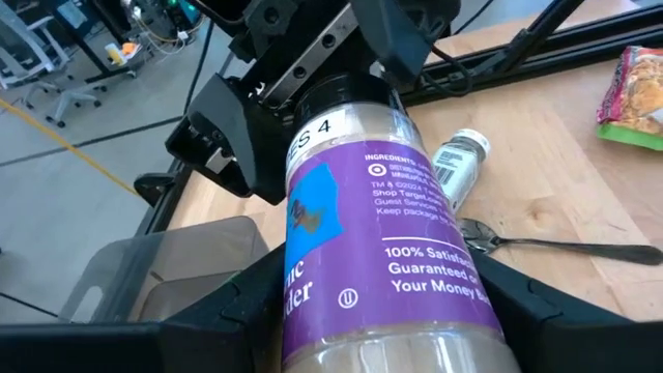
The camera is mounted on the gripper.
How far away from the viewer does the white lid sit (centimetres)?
36.4
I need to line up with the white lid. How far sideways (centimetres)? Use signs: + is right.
13.3
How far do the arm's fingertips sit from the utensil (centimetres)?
24.6
